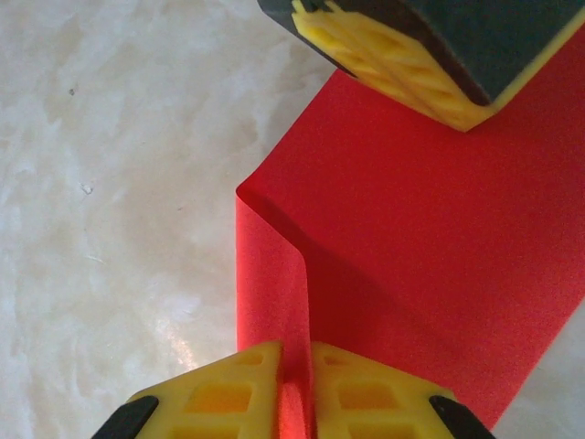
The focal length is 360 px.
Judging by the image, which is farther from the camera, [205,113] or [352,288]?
[205,113]

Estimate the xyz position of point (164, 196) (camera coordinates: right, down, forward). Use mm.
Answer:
(-49, -10, 137)

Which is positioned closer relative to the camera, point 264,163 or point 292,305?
point 292,305

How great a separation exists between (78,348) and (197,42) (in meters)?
0.132

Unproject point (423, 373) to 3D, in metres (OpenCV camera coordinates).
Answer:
(0.032, 0.036, 0.086)

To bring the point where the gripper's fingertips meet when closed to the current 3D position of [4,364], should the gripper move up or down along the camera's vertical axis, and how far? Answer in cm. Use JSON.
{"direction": "down", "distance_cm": 1.9}

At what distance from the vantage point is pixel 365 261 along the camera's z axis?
9.7 cm

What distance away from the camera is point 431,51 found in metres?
0.063

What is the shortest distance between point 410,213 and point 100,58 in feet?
0.543

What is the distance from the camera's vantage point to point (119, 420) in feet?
0.187

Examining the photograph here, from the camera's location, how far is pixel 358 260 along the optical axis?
0.098 meters

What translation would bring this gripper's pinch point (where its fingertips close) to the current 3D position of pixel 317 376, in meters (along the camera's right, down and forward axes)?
(0.004, -0.005, -0.022)

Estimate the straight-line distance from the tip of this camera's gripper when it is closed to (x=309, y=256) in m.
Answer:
0.028

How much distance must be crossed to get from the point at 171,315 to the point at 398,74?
0.331 ft

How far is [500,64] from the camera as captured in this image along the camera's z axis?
0.067 meters

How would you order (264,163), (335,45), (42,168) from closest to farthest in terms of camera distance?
(335,45), (264,163), (42,168)

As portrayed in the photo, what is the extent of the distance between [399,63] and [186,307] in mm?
97

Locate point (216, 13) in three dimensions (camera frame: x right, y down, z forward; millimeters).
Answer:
(-34, -93, 158)

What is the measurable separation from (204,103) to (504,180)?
0.363 ft

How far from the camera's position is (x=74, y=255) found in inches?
5.57

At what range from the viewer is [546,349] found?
0.284 ft

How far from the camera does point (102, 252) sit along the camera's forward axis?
13.8 centimetres

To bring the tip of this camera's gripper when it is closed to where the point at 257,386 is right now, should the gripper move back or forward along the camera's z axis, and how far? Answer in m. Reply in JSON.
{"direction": "back", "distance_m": 0.026}

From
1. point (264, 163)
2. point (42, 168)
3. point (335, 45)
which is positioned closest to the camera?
point (335, 45)

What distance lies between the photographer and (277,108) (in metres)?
0.133

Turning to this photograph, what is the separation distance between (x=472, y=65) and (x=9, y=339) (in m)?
0.177
